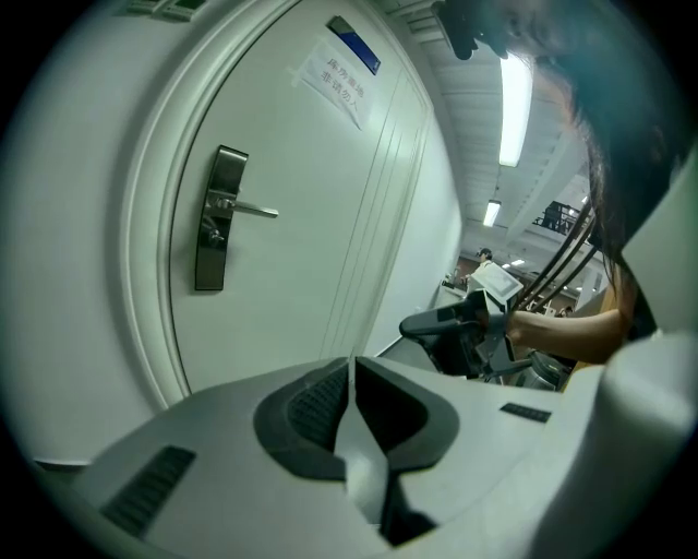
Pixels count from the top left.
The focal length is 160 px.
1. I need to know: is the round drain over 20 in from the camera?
No round drain visible.
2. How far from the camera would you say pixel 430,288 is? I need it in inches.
89.3
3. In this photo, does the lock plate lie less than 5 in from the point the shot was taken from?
No.
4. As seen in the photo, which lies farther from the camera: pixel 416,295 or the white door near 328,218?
pixel 416,295
